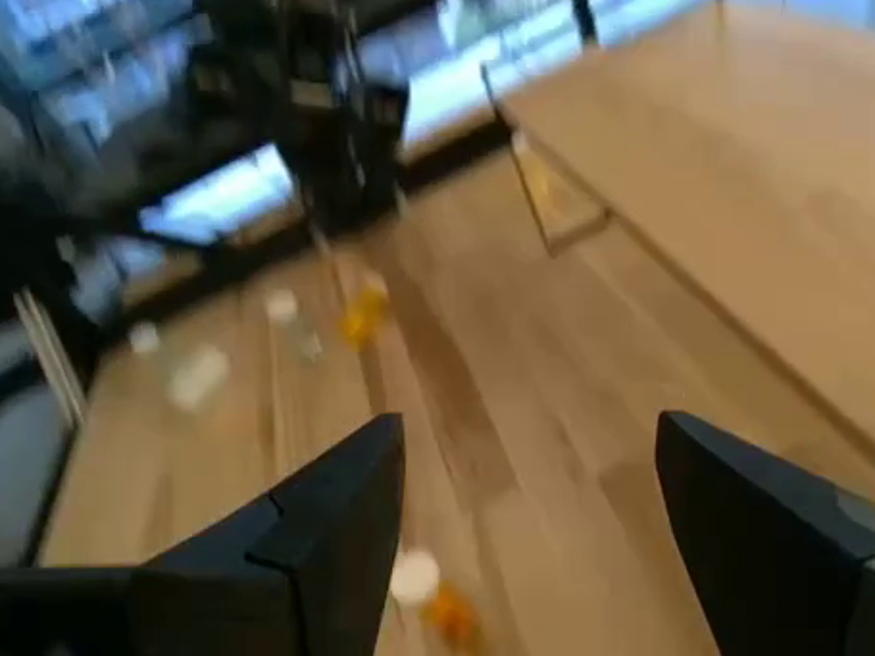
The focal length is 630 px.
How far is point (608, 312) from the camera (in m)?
0.492
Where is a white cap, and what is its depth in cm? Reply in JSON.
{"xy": [416, 570], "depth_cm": 32.0}
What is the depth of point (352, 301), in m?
0.611
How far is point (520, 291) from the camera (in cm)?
54.9
